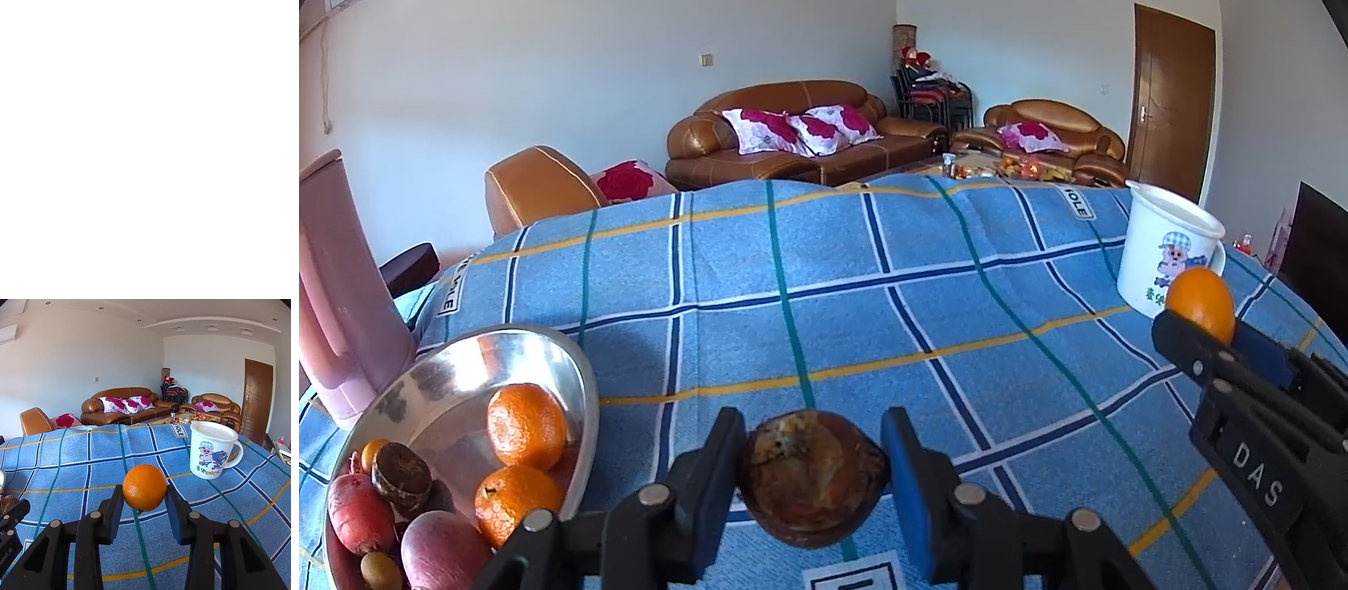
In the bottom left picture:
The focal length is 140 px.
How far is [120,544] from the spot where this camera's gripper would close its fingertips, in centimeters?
8.4

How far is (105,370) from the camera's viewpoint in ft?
8.62

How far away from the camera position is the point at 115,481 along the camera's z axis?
25.2cm

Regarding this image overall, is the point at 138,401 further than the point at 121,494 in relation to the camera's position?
Yes

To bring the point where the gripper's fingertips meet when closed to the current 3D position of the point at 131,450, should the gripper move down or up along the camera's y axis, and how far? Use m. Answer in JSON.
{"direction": "up", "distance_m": 0.031}

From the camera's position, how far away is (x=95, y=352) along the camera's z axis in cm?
227.7

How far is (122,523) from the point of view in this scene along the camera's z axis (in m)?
0.17

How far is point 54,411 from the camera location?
204.5cm

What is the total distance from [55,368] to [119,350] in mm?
1593

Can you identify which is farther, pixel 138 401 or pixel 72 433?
pixel 138 401

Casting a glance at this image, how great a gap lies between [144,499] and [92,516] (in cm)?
4.0

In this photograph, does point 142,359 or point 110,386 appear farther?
point 142,359

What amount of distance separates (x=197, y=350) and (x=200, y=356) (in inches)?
9.46

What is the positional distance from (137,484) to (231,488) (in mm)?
219

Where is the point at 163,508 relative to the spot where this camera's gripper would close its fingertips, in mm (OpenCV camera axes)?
(29, 51, 65)

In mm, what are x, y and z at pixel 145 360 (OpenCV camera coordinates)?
(5, -2406, 3424)

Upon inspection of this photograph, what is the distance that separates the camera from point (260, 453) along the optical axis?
24.0 cm

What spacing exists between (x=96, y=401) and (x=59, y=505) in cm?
247.2

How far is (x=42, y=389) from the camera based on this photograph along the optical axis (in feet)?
5.67

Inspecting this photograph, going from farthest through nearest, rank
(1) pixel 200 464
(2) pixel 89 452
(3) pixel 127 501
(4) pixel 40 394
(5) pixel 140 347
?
1. (5) pixel 140 347
2. (4) pixel 40 394
3. (2) pixel 89 452
4. (1) pixel 200 464
5. (3) pixel 127 501

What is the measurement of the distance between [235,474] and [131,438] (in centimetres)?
25.5

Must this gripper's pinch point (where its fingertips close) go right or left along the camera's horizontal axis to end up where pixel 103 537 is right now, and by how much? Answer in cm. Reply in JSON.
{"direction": "left", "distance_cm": 2.3}

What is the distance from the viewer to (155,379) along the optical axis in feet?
13.02

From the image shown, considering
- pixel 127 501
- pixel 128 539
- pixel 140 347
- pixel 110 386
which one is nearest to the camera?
pixel 127 501

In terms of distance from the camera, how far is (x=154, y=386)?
3.98m

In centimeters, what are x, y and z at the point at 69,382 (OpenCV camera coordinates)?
(-141.1, -119.6, 209.5)

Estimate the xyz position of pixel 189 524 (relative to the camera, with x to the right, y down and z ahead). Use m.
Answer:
(0.027, 0.047, 0.069)
